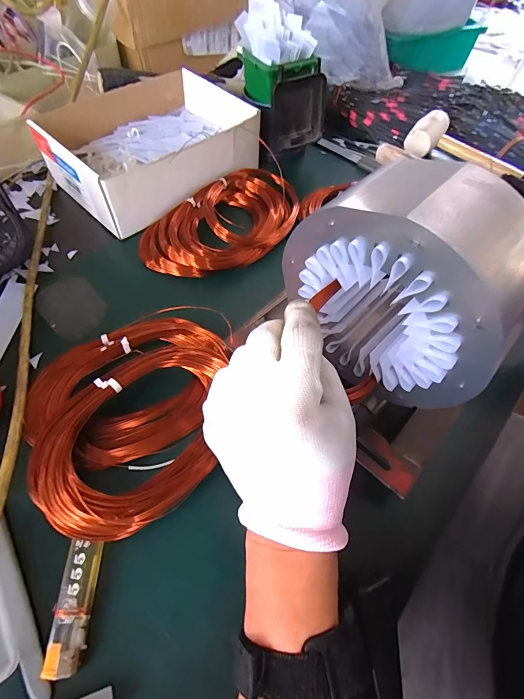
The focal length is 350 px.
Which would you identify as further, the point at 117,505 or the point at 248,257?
the point at 248,257

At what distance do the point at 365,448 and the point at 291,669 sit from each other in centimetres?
15.0

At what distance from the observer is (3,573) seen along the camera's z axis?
0.814ft

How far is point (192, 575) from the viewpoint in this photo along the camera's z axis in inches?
9.81

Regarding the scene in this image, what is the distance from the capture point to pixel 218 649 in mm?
229

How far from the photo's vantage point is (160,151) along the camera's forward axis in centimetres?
47.8

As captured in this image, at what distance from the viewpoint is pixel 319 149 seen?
565mm

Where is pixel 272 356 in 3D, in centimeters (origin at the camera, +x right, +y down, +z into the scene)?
(0.6, 0.4, 19.9)

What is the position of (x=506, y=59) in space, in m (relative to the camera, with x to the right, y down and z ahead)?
(0.575, -0.684, 0.829)

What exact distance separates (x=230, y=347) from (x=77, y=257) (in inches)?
9.50

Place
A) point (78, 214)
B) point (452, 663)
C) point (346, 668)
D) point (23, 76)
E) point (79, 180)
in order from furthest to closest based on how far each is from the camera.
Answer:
point (23, 76) > point (78, 214) > point (79, 180) > point (452, 663) > point (346, 668)

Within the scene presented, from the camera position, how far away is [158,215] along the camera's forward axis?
0.44 m

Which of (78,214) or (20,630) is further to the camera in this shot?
(78,214)

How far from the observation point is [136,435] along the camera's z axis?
1.017ft

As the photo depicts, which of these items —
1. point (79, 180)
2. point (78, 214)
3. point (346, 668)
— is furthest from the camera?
point (78, 214)

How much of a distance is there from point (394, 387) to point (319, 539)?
0.372ft

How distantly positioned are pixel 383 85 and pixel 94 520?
76.3 cm

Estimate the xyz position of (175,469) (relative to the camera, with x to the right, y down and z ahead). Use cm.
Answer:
(-7.1, 9.8, 28.9)

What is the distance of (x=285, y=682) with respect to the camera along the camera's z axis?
0.18 meters

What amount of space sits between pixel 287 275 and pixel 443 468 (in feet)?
0.70

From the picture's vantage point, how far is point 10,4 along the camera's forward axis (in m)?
0.55

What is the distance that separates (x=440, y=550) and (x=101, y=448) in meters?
0.38

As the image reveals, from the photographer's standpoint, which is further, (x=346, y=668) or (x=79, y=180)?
(x=79, y=180)
